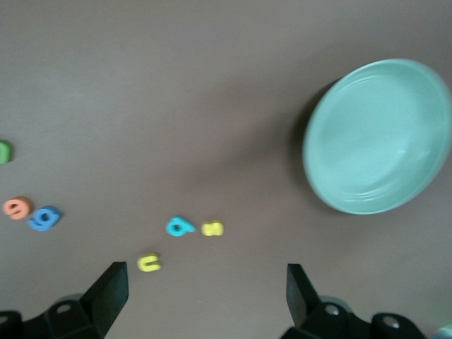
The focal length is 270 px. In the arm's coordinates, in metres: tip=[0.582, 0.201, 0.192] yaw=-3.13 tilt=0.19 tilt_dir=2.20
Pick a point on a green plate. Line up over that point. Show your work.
Green plate: at (374, 134)
Going straight down, the gripper lands at: (200, 176)
Gap right in the image ≈ 0.235 m
Gap up in the image ≈ 0.048 m
Image right, in the arm's axes = (cos(yaw), sin(yaw)) = (cos(-3.13), sin(-3.13)) = (-1.000, -0.012)
Image up, in the arm's axes = (-sin(yaw), cos(yaw)) = (0.012, -1.000)
Move = gap right × image right + gap up × image up = 0.235 × (-1.000, -0.012) + 0.048 × (0.012, -1.000) = (-0.234, -0.051) m
Goal = tip + move = (0.582, 0.201) + (-0.234, -0.051) = (0.348, 0.150) m
Distance to move = √((-0.234)² + (-0.051)²) = 0.239 m
Lined up to begin with (within 0.02 m)? 0.239 ≥ 0.02, so no
